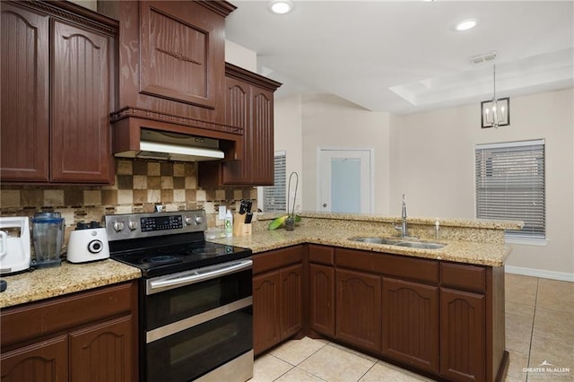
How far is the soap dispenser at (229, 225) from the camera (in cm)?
264.1
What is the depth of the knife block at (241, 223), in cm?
269.1
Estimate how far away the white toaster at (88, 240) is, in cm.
167.0
